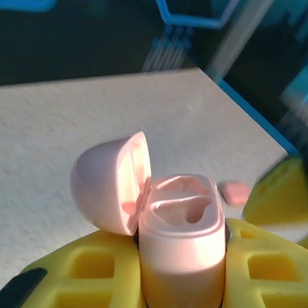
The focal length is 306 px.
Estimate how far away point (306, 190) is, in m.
0.230
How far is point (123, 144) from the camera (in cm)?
8.0
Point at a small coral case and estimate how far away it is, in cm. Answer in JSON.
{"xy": [234, 190], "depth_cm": 54.9}
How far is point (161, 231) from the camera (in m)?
0.067
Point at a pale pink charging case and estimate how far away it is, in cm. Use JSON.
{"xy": [182, 238], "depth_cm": 6.5}
